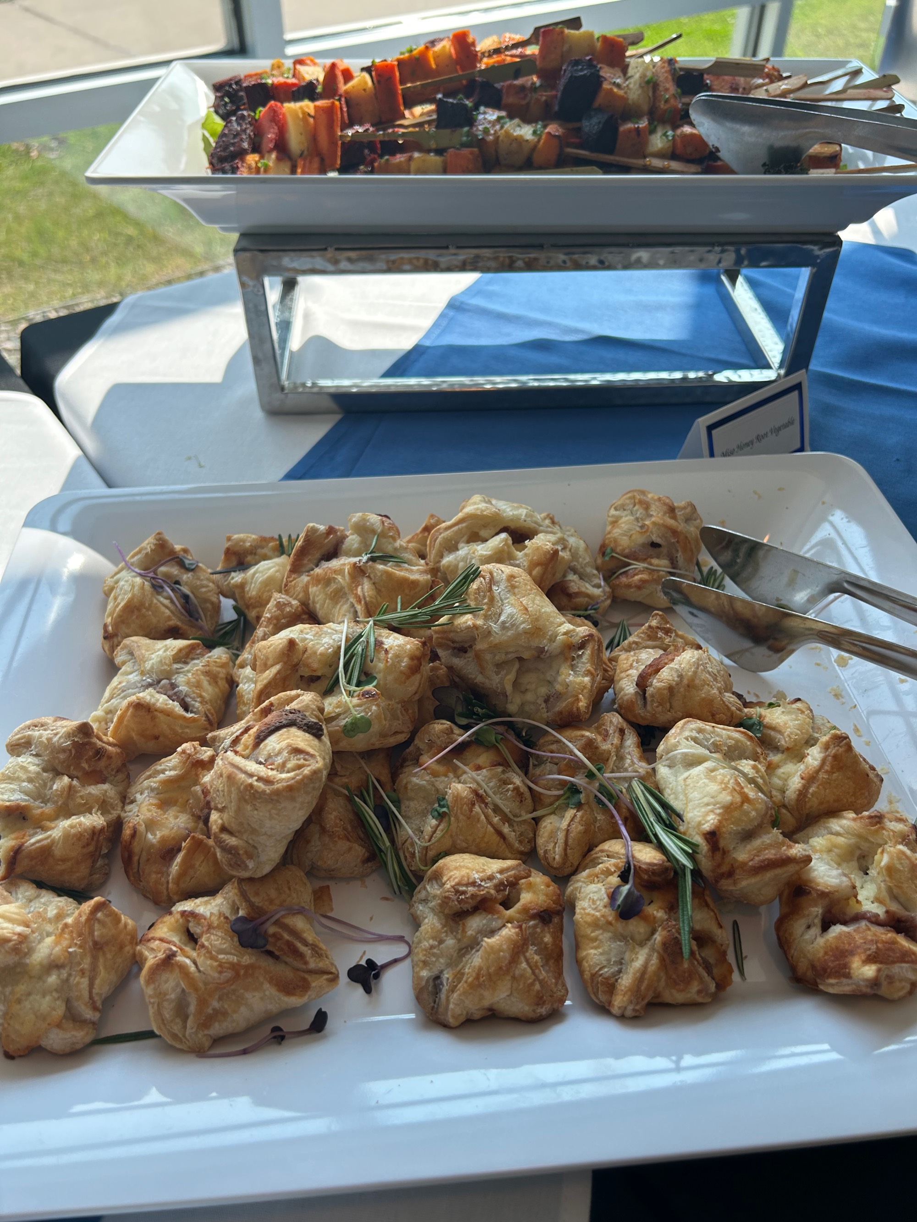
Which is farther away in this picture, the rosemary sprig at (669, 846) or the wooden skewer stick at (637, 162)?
The wooden skewer stick is further away.

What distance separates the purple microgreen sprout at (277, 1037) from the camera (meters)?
The purple microgreen sprout at (277, 1037) sits about 0.461m away.

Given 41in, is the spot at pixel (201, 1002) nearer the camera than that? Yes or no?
Yes

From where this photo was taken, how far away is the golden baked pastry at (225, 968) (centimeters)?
45.4cm from the camera.

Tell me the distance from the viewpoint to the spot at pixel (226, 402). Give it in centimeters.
It's 83.4cm away.

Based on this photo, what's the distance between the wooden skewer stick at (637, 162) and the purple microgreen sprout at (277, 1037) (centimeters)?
roughly 52.3cm

